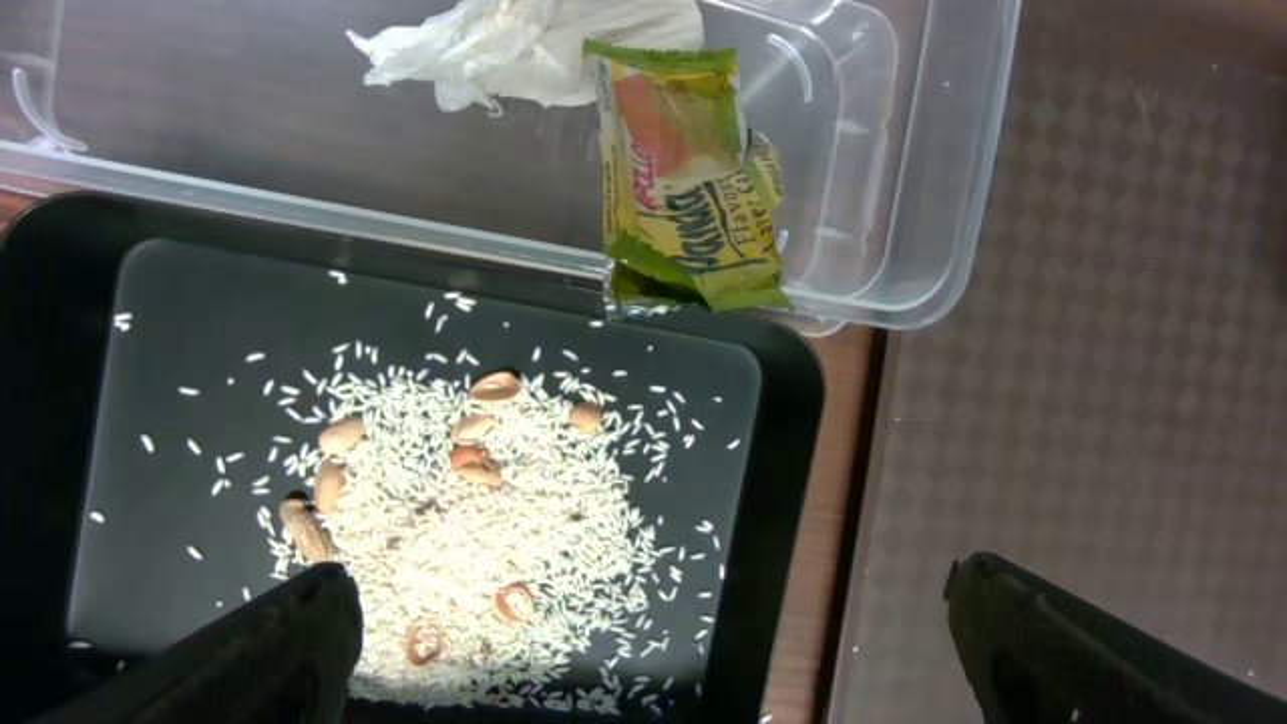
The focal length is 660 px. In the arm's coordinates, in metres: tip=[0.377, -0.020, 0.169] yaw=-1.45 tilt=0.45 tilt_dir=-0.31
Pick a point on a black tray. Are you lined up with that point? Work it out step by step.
Black tray: at (87, 262)
Going straight down, the gripper lands at: (560, 425)
Gap right in the image ≈ -0.161 m
Gap up in the image ≈ 0.061 m
Image right, in the arm's axes = (cos(yaw), sin(yaw)) = (cos(-1.45), sin(-1.45)) = (0.121, -0.993)
Image up, in the arm's axes = (-sin(yaw), cos(yaw)) = (0.993, 0.121)
Move = gap right × image right + gap up × image up = -0.161 × (0.121, -0.993) + 0.061 × (0.993, 0.121) = (0.041, 0.167) m
Target = tip + move = (0.377, -0.020) + (0.041, 0.167) = (0.418, 0.147) m
Length of the move = √(0.041² + 0.167²) = 0.172 m
Lined up (within 0.02 m)? 0.172 ≥ 0.02, so no
